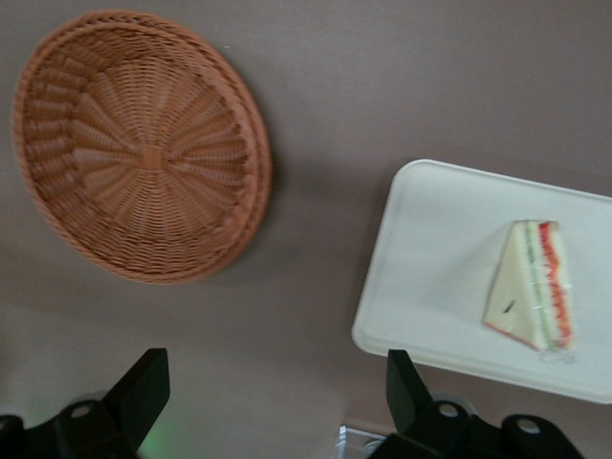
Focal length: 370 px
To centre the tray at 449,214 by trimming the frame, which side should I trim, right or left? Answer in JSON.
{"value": "left"}

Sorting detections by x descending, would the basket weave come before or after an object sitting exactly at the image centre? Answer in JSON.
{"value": "after"}

